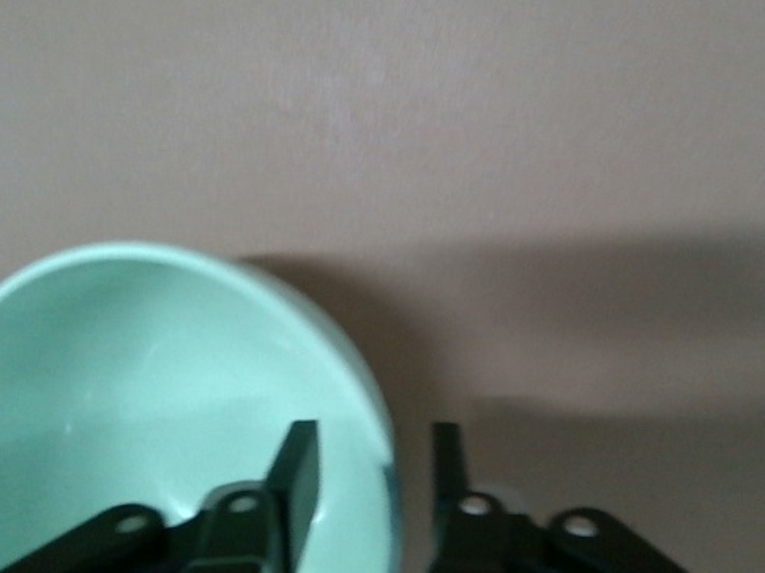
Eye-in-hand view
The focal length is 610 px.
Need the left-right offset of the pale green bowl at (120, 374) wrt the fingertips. 8.7 cm left
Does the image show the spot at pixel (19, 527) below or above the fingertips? below
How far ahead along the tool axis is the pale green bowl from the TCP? 4.0 cm
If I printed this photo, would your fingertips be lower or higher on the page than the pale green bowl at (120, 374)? lower
